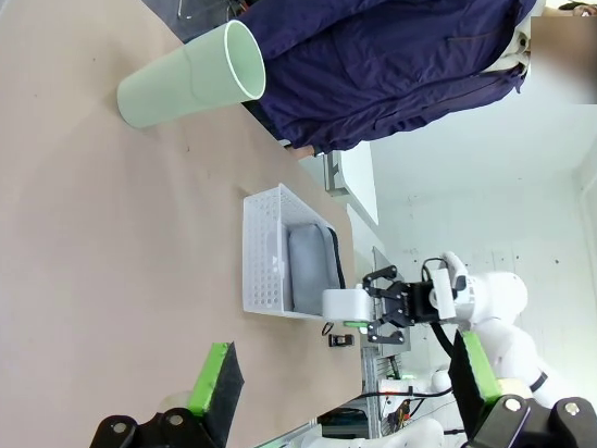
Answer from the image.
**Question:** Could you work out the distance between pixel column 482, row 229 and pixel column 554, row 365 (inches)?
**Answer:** About 56.2 inches.

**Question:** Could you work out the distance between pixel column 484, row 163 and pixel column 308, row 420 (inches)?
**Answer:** About 120.9 inches.

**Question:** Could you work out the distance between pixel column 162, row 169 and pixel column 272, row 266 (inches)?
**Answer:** About 9.0 inches.

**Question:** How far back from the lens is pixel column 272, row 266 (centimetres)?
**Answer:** 60.7 centimetres, roughly.

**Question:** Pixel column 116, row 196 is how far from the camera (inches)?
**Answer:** 15.8 inches.

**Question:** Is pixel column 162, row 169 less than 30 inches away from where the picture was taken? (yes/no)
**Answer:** yes

